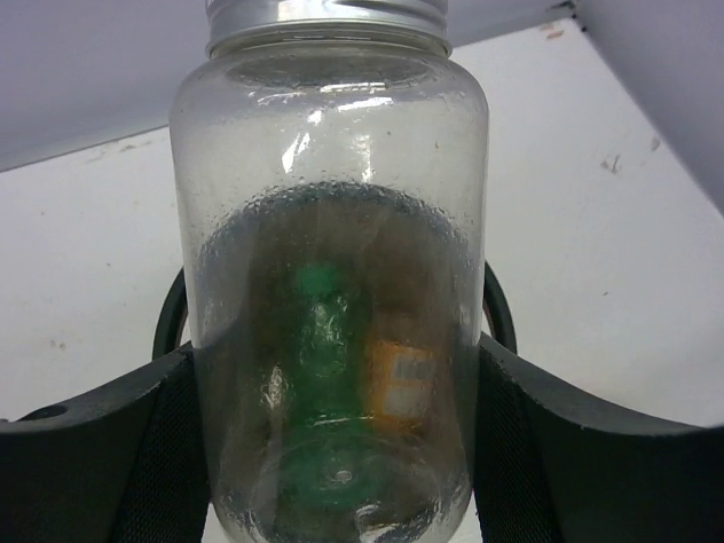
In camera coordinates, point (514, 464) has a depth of 0.08 m.
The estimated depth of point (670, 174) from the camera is 0.59 m.
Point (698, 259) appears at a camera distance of 0.54 m.
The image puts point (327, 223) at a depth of 0.11 m.
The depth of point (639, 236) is 0.55 m.
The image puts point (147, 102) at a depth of 0.58 m.
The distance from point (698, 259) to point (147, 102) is 0.73 m.
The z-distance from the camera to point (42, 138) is 0.57 m.
